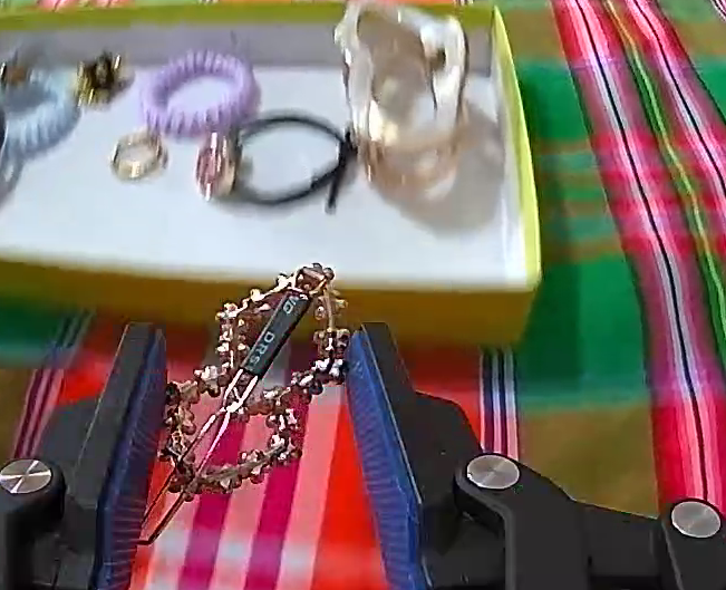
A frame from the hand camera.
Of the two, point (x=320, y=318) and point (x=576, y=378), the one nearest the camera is point (x=320, y=318).
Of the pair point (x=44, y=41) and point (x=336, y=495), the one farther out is point (x=44, y=41).
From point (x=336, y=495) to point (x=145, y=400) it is 9.5 centimetres.
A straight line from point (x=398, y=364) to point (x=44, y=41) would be 27.8 centimetres long.
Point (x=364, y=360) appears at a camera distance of 11.2 centimetres.
